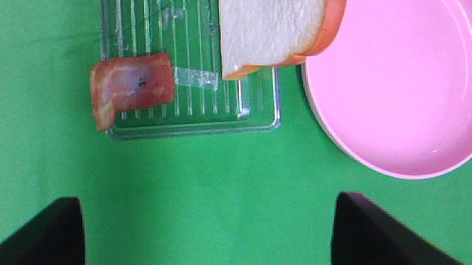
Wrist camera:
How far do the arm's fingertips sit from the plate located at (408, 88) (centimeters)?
Around 37.8cm.
